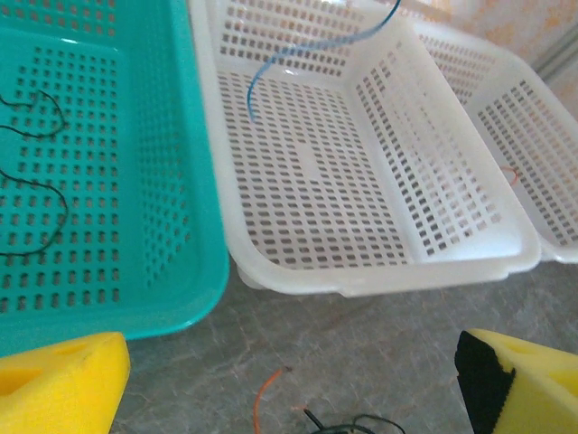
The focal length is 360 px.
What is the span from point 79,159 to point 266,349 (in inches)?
8.35

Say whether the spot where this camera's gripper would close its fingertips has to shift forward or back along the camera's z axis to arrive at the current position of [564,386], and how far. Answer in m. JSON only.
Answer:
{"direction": "back", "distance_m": 0.028}

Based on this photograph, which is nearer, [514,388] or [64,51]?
[514,388]

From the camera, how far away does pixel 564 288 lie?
18.14 inches

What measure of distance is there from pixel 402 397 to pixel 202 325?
0.176m

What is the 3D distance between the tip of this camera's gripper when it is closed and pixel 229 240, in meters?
0.099

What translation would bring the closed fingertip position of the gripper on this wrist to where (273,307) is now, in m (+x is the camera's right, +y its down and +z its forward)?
(-0.010, 0.038, 0.196)

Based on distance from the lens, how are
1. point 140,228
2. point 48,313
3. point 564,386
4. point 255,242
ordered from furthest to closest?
point 255,242, point 140,228, point 48,313, point 564,386

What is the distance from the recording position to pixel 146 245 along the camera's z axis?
25.2 centimetres

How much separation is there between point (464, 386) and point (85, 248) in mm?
249

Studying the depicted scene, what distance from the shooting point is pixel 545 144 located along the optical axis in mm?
510

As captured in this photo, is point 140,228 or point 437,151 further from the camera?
point 437,151

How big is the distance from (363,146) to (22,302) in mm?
364

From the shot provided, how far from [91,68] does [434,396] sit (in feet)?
1.436

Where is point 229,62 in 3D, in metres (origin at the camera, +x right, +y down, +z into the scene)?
(-0.064, -0.181, 0.413)

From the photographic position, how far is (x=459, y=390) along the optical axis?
0.317 metres

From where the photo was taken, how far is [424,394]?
0.990 feet

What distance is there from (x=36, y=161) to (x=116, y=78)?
0.121 metres

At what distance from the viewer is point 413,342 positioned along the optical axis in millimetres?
325

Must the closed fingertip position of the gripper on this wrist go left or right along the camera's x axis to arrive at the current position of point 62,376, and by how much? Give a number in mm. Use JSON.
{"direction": "left", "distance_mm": 45}

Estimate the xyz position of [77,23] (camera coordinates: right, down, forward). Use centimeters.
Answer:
(-19.9, -18.6, 33.7)

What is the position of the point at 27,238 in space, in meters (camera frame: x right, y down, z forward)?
(-0.179, 0.014, 0.245)

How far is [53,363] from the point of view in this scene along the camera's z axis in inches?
2.88

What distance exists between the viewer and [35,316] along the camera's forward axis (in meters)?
0.220

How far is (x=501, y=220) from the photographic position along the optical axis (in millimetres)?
307

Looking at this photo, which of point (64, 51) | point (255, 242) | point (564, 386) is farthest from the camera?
point (64, 51)

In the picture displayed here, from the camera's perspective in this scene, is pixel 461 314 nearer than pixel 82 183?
No
